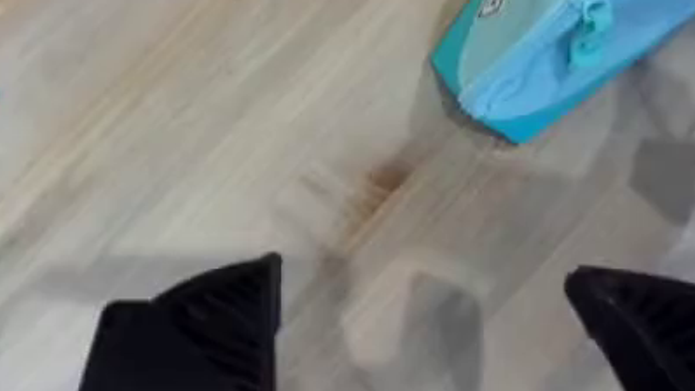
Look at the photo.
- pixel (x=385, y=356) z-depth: 353 mm
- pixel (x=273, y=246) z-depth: 353 mm
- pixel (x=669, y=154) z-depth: 417 mm
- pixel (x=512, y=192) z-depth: 390 mm
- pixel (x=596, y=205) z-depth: 399 mm
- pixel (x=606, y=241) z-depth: 396 mm
